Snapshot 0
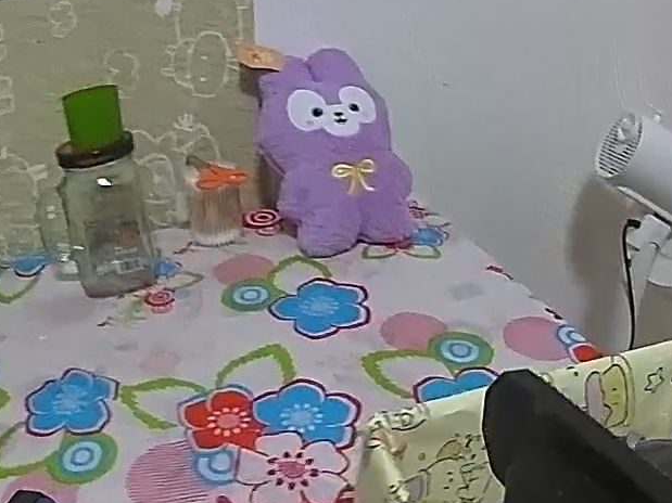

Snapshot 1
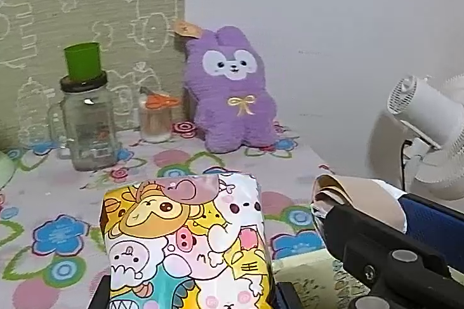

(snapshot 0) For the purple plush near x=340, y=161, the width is 4.8 in.
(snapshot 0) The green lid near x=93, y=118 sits 21.0 in from the camera.
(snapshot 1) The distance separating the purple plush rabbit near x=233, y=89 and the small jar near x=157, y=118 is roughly 5.3 in.
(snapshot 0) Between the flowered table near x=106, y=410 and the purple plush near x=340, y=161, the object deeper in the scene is the purple plush.
